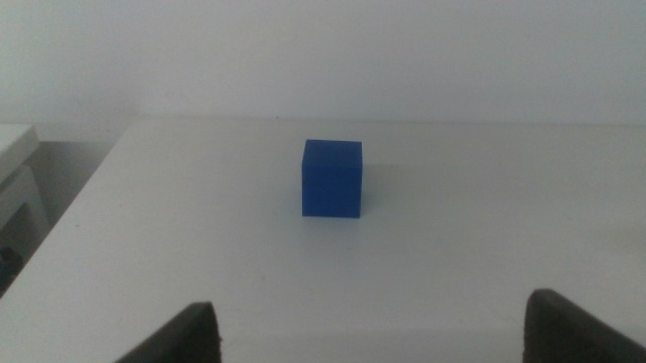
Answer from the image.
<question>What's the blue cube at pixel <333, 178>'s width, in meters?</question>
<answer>About 0.050 meters.</answer>
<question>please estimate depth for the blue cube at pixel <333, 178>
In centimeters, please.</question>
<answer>Somewhere near 41.5 centimeters.</answer>
